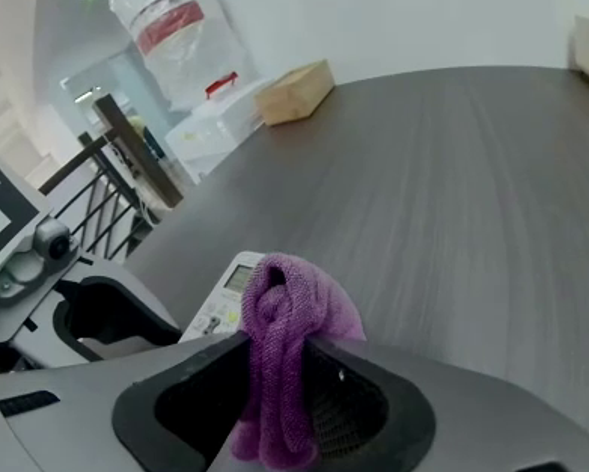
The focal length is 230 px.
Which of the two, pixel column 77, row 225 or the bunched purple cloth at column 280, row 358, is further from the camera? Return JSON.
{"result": "pixel column 77, row 225"}
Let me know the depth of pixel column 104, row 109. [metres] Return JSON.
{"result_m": 1.233}
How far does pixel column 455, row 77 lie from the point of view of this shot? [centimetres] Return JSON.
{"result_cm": 36.6}
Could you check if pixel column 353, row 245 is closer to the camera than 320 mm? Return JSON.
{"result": true}
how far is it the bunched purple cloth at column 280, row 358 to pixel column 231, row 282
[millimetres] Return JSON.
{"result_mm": 100}
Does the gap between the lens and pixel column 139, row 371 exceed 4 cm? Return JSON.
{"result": true}
